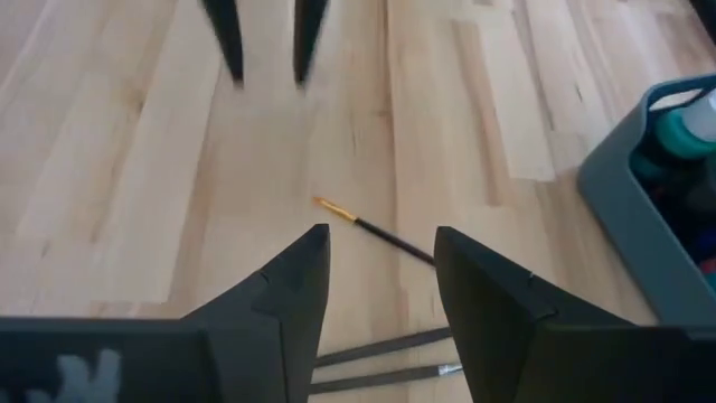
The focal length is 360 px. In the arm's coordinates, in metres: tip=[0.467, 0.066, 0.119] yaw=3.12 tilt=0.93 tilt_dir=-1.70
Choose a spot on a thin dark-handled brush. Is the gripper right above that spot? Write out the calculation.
Thin dark-handled brush: pixel (341, 213)
Where the gripper would land: (342, 346)
Offset right in the picture ≈ -0.004 m
Offset up in the picture ≈ 0.083 m
Picture right, in the arm's axes = (cos(yaw), sin(yaw)) = (cos(3.12), sin(3.12)) = (-1.000, 0.022)
Picture up, in the arm's axes = (-sin(yaw), cos(yaw)) = (-0.022, -1.000)
Move = offset right * picture right + offset up * picture up = -0.004 * (-1.000, 0.022) + 0.083 * (-0.022, -1.000) = (0.002, -0.083) m
New position = tip + move = (0.467, 0.066) + (0.002, -0.083) = (0.469, -0.017) m
Distance to move = sqrt(0.002^2 + (-0.083)^2) = 0.083 m
Lined up (within 0.02 m)? 0.083 >= 0.02, so no
